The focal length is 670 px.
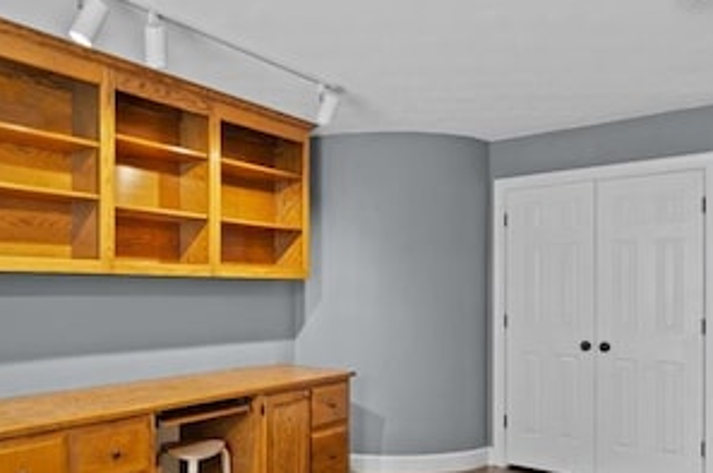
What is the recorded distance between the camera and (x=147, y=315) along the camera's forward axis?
144 inches

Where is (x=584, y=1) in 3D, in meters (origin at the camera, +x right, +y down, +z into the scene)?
(0.84, -0.88, 2.77)

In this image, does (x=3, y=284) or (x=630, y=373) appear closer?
(x=3, y=284)

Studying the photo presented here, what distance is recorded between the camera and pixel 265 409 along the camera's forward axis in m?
3.55

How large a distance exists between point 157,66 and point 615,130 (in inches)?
123

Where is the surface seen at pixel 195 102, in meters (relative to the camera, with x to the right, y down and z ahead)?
(-0.90, -0.72, 3.68)

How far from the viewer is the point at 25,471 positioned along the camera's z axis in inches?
93.2

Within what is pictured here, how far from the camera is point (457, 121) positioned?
4591 mm

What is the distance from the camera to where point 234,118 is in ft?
12.9

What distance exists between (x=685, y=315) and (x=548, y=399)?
3.39ft

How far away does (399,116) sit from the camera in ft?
14.6

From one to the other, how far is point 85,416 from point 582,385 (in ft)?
11.0

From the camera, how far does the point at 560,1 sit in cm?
277

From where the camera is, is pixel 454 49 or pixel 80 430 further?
pixel 454 49

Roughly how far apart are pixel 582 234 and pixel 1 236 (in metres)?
3.59

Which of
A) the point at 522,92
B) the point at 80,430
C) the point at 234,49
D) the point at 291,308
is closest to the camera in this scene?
the point at 80,430

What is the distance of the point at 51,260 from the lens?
2.90 m

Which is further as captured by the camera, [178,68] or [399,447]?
[399,447]

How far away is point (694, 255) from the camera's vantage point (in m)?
4.34

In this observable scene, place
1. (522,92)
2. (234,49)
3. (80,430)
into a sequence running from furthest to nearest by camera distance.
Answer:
1. (522,92)
2. (234,49)
3. (80,430)

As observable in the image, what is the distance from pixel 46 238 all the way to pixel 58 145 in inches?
17.9

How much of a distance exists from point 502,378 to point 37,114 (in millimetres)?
3574

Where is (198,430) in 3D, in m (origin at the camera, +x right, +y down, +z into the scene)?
(-0.92, 1.12, 3.71)
